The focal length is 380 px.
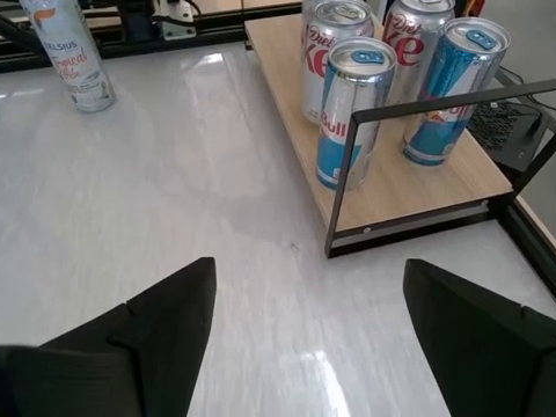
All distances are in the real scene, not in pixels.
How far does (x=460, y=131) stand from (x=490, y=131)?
0.655 meters

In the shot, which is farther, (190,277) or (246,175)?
(246,175)

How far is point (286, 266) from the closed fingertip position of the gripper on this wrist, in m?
0.270

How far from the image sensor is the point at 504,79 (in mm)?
1953

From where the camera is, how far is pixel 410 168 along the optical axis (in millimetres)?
390

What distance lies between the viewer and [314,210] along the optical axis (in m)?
0.418

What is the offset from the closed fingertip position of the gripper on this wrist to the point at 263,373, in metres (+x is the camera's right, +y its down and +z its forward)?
(-0.023, 0.120, 0.205)

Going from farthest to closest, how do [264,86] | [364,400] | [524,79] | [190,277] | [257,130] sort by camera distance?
[524,79] > [264,86] > [257,130] > [364,400] > [190,277]

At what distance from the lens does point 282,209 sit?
0.419 metres

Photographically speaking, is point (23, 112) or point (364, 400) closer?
point (364, 400)

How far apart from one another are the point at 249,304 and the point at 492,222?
10.96 inches

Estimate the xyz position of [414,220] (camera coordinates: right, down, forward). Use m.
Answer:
(0.132, 0.012, 0.365)

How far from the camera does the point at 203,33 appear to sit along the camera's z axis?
61.2 cm

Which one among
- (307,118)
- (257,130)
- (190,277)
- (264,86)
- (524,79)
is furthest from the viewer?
(524,79)

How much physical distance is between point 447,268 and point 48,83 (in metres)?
0.598

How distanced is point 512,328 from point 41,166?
1.699ft

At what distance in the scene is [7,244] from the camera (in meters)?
0.390

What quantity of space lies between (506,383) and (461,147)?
39.4 cm

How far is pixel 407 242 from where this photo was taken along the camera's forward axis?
394mm

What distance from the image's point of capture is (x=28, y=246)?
0.389m

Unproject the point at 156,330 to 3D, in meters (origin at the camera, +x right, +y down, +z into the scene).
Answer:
(-0.022, 0.022, 0.067)

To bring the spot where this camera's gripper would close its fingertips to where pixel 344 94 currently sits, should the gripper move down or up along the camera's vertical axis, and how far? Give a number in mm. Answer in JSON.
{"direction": "up", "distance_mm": 106}

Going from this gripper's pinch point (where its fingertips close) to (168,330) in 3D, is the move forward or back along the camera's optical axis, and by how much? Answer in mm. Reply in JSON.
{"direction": "back", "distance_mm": 38}

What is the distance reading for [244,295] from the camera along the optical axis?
35.7 cm

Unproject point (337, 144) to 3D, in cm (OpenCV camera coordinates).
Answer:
(5.2, -5.6, 32.6)

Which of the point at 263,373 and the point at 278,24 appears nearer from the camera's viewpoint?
the point at 263,373

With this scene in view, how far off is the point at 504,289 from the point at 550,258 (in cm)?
5.8
